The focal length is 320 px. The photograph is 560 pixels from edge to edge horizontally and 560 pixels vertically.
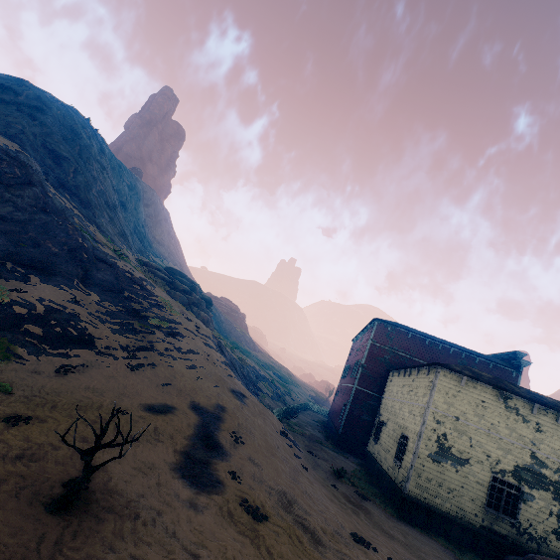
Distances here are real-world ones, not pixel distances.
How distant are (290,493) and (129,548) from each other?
6.42m

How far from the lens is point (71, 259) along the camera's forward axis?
1928 cm

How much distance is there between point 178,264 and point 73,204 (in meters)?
44.3

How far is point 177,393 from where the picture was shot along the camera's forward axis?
13955mm

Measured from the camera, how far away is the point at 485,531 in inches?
536

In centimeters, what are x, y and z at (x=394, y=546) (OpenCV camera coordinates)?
(392, 914, 1075)

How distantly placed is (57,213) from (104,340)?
38.5ft

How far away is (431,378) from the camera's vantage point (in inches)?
639

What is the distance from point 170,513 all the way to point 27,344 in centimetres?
938

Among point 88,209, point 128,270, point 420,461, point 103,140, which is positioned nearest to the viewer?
point 420,461

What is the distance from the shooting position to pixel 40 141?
100 ft

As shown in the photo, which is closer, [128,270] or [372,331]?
[128,270]

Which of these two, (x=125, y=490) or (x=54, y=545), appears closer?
(x=54, y=545)

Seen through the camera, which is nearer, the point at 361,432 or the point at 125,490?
the point at 125,490

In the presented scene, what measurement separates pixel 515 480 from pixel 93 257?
26.2m

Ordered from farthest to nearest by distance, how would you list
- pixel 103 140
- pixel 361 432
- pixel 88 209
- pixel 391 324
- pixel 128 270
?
pixel 103 140 → pixel 88 209 → pixel 391 324 → pixel 361 432 → pixel 128 270

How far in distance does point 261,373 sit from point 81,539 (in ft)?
126

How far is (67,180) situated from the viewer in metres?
30.8

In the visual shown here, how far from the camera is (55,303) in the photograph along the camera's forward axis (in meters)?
15.1

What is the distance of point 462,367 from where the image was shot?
54.6 ft

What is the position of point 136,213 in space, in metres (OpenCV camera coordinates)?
(-26.24, -11.98, 58.22)

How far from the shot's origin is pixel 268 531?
8033 mm

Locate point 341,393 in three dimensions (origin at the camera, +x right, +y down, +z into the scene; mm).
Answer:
(6698, 12526, 34690)
